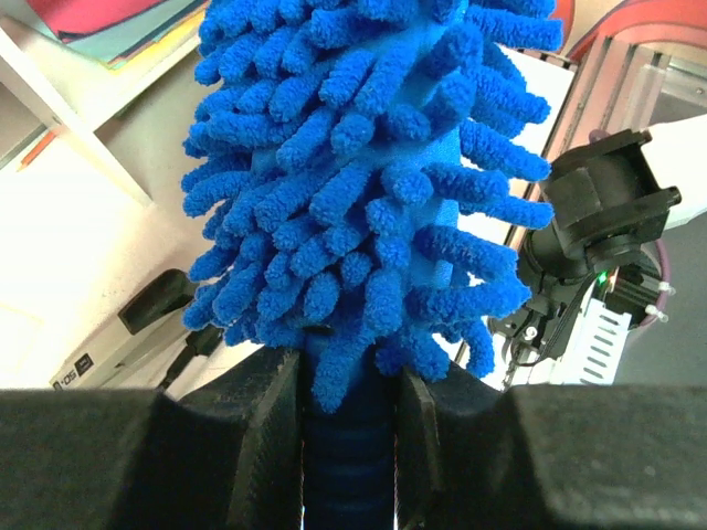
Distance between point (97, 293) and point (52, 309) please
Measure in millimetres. 44
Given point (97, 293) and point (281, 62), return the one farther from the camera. point (97, 293)
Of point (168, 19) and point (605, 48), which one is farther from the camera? point (605, 48)
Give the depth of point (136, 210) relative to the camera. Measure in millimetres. 450
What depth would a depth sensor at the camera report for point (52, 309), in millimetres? 413
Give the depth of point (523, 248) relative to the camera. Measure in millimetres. 423
